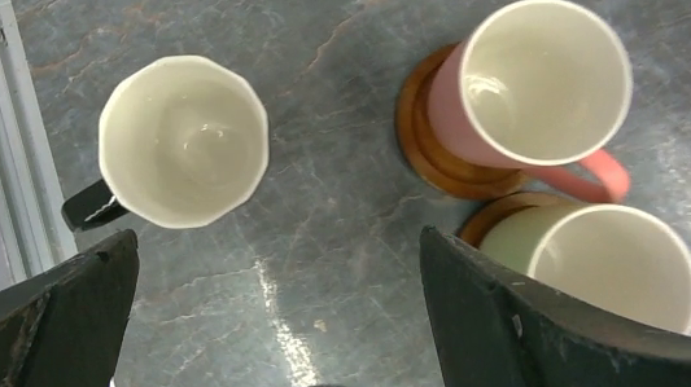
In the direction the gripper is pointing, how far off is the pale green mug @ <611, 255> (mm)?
~64 mm
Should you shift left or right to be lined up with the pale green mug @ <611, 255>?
right
